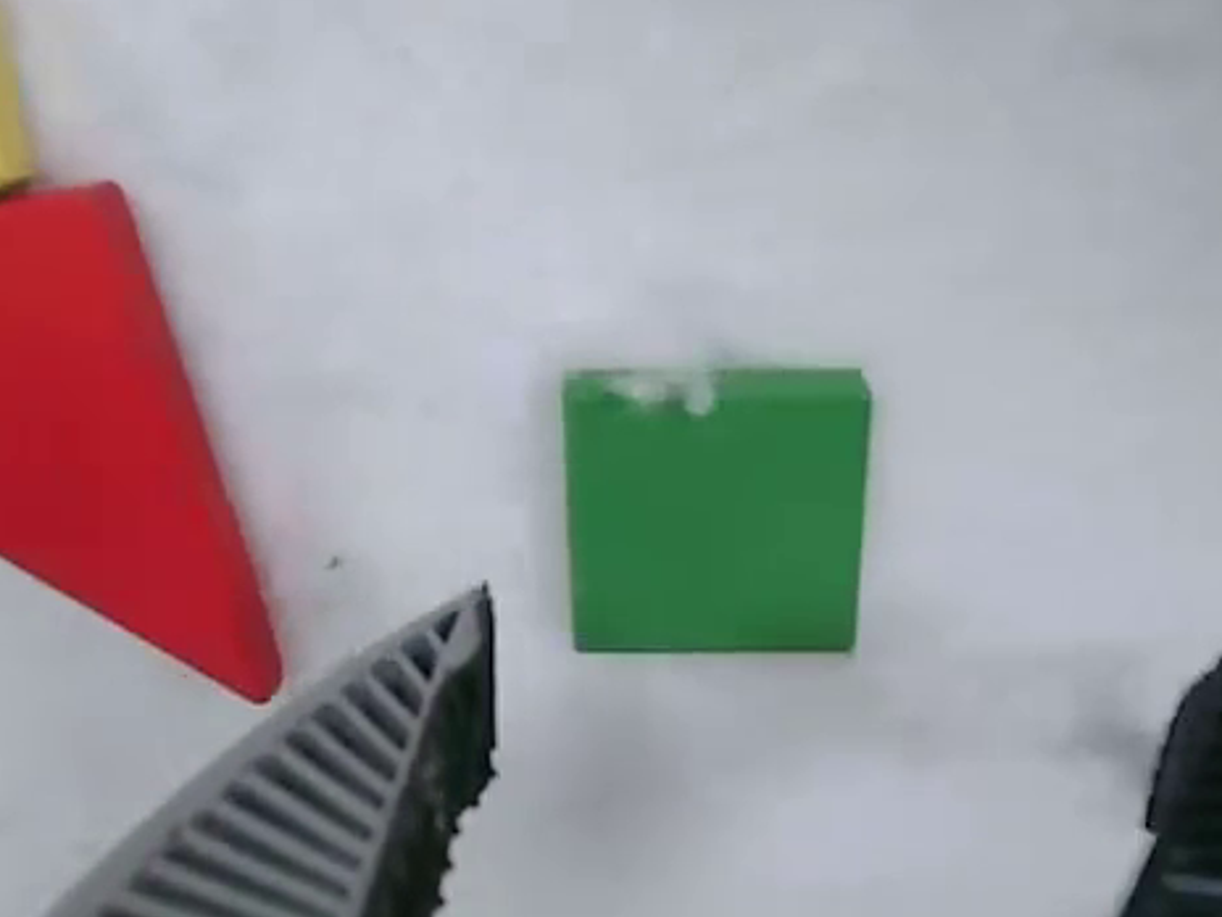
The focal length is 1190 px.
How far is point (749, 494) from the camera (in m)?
0.138
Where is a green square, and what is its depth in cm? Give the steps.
Position in the image: (717, 509)
Edges: (567, 509), (865, 509)
Apparent size = 865 − 567 = 298 px
Physical size ≈ 3.5 cm
Distance from the camera = focal length × physical size / apparent size = 1190 × 3.5 / 298 = 14.0 cm
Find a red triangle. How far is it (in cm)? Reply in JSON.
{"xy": [17, 409], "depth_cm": 14.2}
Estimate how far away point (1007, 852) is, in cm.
16.6
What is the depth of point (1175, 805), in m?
0.094
